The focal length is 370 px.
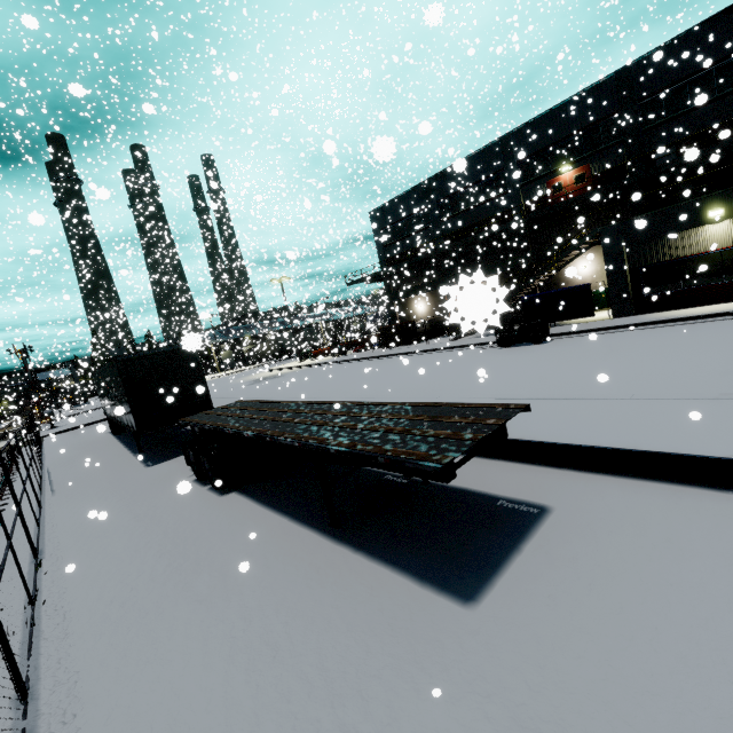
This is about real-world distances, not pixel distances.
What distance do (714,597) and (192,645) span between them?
5.20 meters

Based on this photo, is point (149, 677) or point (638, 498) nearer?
point (149, 677)

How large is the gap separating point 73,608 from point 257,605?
274cm

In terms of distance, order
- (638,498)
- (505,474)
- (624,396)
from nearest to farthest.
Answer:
(638,498), (505,474), (624,396)

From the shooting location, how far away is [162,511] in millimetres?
8609

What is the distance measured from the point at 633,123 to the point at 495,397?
2554 centimetres

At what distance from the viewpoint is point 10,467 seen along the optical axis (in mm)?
16016

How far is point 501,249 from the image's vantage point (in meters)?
32.0

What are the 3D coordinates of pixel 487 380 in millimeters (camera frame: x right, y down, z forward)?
(4402, 522, 13352)

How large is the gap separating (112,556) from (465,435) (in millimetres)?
6412

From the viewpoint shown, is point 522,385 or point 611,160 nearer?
point 522,385

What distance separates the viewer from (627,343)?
14.3 m

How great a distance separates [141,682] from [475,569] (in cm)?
367

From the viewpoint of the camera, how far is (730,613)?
323cm

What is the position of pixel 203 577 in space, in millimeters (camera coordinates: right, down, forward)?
(-2454, 3178, 5512)

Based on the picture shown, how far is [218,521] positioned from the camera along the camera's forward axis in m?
7.35

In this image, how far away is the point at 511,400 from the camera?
9.40 metres

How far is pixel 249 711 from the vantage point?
306cm

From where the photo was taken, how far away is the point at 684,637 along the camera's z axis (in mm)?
3117

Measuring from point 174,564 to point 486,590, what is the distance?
16.0 feet

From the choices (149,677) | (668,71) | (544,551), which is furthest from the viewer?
(668,71)

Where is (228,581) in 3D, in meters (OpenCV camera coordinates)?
(-1.99, 3.10, 5.29)

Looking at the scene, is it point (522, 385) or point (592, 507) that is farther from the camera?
point (522, 385)
